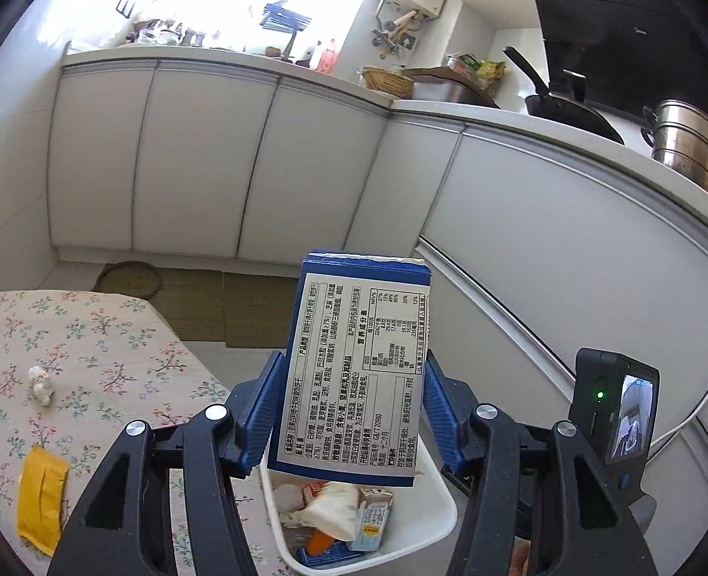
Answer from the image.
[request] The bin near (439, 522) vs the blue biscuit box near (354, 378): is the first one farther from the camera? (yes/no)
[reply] Yes
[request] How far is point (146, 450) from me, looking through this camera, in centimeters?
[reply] 5.3 centimeters.
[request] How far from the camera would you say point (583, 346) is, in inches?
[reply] 13.4 inches from the camera.
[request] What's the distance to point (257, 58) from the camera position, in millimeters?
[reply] Its depth is about 606 millimeters.
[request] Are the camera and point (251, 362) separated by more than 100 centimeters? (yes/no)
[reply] No
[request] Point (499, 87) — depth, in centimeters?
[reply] It's roughly 101.3 centimeters from the lens.
